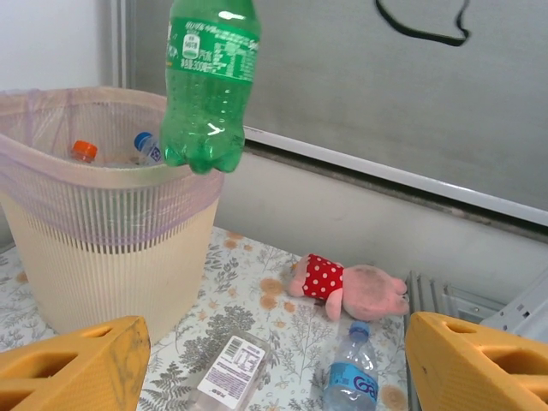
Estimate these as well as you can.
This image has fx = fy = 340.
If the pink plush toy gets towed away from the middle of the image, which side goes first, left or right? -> Right
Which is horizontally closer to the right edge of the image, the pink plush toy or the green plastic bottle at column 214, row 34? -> The pink plush toy
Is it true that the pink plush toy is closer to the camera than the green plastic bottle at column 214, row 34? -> No
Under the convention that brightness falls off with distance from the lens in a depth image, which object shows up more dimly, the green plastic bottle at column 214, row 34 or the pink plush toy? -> The pink plush toy
